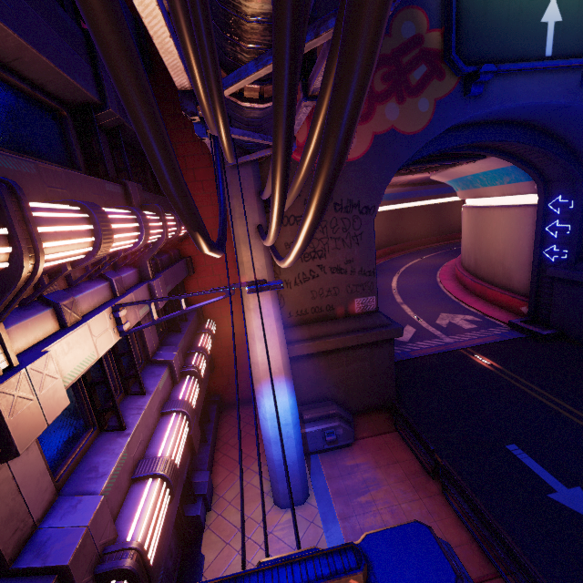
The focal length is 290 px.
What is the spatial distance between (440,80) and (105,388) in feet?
46.7

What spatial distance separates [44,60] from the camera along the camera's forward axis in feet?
15.1

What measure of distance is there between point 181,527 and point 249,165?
1077cm

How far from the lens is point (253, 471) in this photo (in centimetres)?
1075

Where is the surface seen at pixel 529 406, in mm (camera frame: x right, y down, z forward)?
(10189, 4929, 12469)

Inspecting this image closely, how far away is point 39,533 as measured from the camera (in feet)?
11.6

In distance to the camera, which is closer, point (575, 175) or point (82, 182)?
point (82, 182)

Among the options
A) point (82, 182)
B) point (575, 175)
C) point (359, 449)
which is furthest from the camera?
point (575, 175)

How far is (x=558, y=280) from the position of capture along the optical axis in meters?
17.3

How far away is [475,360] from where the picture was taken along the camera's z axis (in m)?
16.4

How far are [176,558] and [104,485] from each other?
18.5ft

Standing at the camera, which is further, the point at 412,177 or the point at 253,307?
the point at 412,177

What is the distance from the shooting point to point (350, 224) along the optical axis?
37.4 feet

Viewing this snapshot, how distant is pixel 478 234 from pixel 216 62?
2976 centimetres

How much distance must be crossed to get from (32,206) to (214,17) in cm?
288

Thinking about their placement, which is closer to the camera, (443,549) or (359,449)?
(443,549)

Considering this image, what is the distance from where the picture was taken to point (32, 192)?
12.6ft

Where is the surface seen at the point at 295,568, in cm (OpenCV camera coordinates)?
(1, 97, 102)

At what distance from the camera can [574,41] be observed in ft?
34.2

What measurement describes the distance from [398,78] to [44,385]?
42.8 ft

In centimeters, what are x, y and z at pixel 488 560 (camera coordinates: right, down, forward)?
(495, 676, 732)

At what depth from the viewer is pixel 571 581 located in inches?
271

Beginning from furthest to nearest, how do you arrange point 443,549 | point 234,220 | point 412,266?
point 412,266 > point 234,220 > point 443,549
